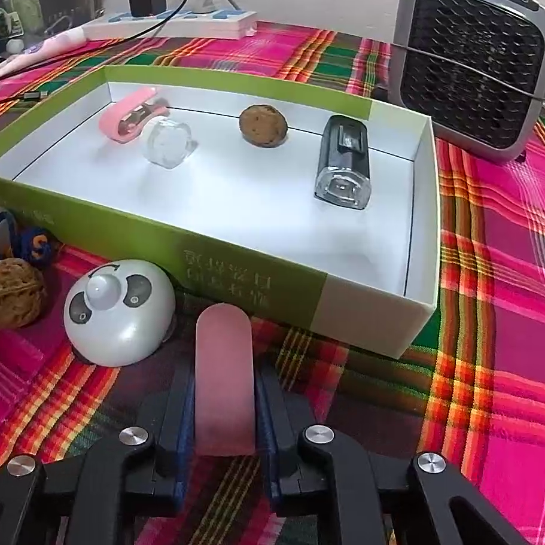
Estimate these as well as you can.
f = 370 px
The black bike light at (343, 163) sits 17 cm from the camera.
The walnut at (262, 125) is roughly 3 cm across.
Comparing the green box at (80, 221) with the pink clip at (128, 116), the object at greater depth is the pink clip.
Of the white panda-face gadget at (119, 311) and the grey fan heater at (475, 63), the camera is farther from the grey fan heater.
